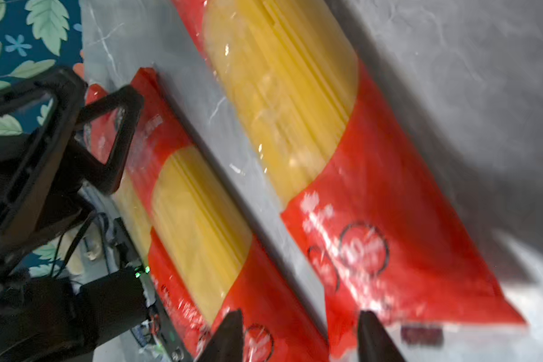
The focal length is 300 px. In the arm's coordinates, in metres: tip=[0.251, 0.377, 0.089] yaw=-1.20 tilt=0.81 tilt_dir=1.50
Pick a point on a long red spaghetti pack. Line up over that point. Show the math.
Long red spaghetti pack: pixel (289, 80)
Going straight down, the gripper lands at: (358, 277)
Gap right in the image ≈ -0.037 m
Gap up in the image ≈ 0.075 m
Image right, in the arm's axes = (cos(yaw), sin(yaw)) = (cos(-1.20), sin(-1.20)) = (0.362, -0.932)
Image up, in the arm's axes = (-sin(yaw), cos(yaw)) = (0.932, 0.362)
Move = gap right × image right + gap up × image up = -0.037 × (0.362, -0.932) + 0.075 × (0.932, 0.362) = (0.057, 0.062) m
Target = tip + move = (0.251, 0.377) + (0.057, 0.062) = (0.308, 0.439) m
Distance to move = √(0.057² + 0.062²) = 0.084 m
Lined up before the move (within 0.02 m)? 0.084 ≥ 0.02, so no
